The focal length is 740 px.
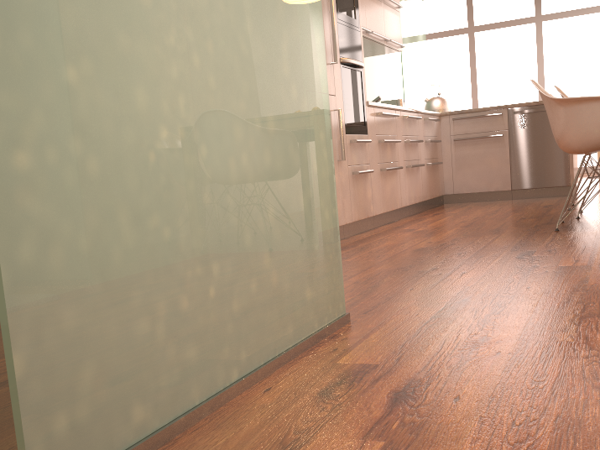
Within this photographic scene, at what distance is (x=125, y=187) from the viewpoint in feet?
4.05

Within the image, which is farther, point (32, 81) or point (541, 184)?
point (541, 184)

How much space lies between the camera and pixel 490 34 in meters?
12.1

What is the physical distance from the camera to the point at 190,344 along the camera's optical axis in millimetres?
1396

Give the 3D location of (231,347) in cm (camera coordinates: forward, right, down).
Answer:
(154, -14, 26)

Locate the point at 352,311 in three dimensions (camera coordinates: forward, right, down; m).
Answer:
(2.36, 0.17, 0.28)

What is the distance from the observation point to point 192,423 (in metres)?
1.37

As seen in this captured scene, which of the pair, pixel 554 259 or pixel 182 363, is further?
pixel 554 259

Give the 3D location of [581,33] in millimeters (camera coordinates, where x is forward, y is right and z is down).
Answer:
(11588, 4240, -2884)

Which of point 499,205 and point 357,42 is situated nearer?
point 357,42

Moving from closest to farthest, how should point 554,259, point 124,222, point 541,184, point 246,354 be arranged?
point 124,222, point 246,354, point 554,259, point 541,184

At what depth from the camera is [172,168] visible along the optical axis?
1.37m

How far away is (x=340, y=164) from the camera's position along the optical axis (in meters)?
4.72

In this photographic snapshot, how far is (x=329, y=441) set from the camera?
48.8 inches

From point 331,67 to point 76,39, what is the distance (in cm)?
361

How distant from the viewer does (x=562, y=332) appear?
1870mm

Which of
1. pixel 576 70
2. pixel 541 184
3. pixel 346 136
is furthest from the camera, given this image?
pixel 576 70

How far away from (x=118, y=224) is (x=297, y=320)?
76 centimetres

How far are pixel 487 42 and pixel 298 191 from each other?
11009mm

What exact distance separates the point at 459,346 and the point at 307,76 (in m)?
0.81

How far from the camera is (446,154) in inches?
292

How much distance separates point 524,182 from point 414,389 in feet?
19.8

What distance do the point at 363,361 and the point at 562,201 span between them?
5.10 m
